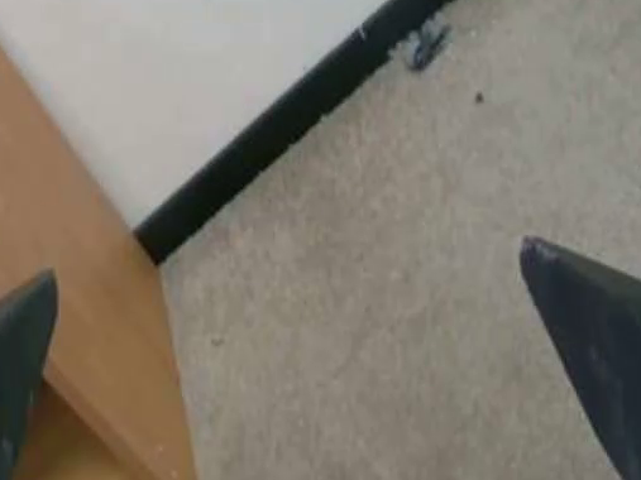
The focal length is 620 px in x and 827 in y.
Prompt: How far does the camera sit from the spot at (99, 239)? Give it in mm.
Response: Depth: 636mm.

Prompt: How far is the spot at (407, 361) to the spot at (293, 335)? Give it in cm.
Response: Approximately 12.7cm.

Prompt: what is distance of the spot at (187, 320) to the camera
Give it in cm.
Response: That's 71.4cm.

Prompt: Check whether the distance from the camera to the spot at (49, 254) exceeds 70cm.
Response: No

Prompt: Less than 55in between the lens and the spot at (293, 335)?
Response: Yes

